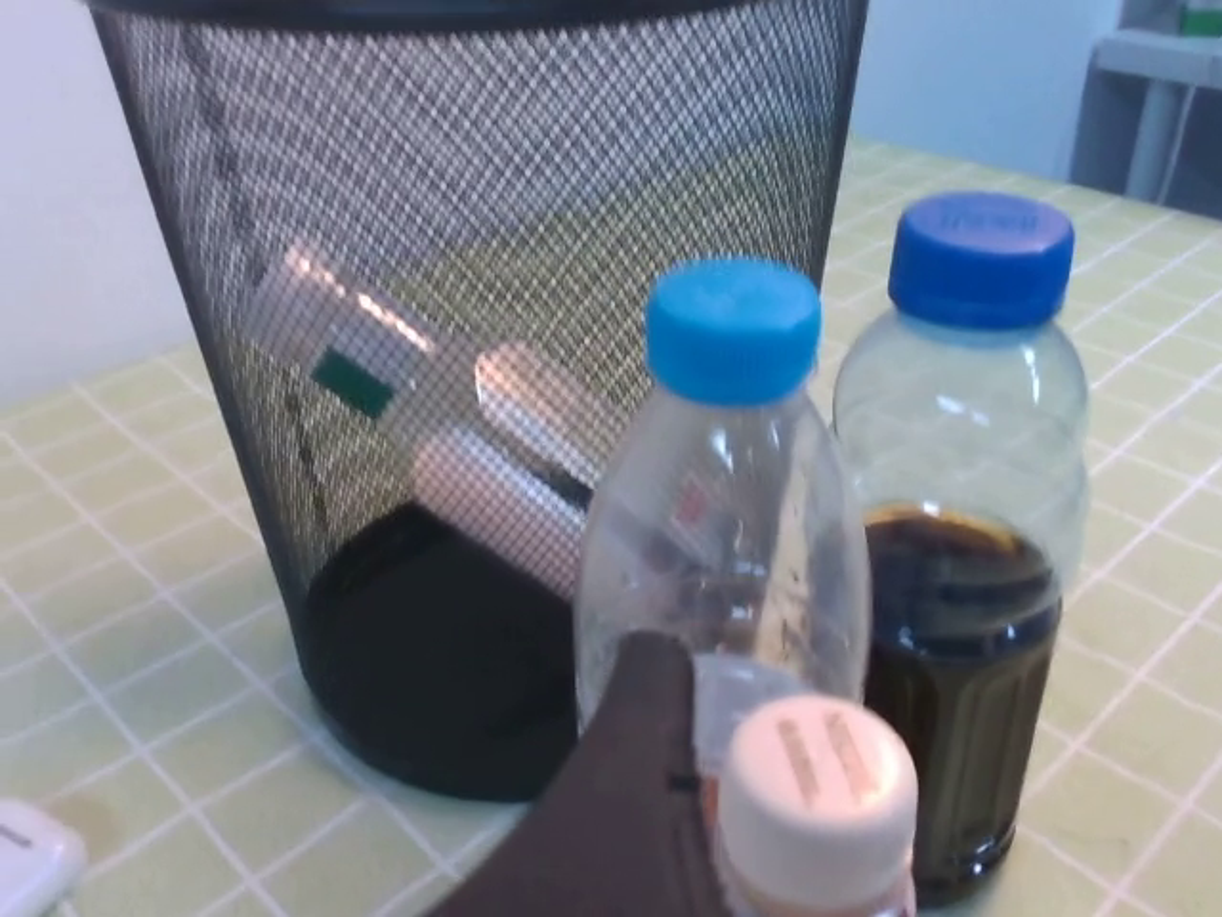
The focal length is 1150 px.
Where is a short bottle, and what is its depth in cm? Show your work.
Location: (816, 797)
Opposite edges: (718, 806), (915, 806)
Size in the image = 915 - 718 = 197 px
Physical size ≈ 3.2 cm
Depth = focal length × physical size / size in the image = 1150 × 3.2 / 197 = 18.7 cm
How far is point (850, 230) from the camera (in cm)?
80.7
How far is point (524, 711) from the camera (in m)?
0.41
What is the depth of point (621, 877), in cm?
6.4
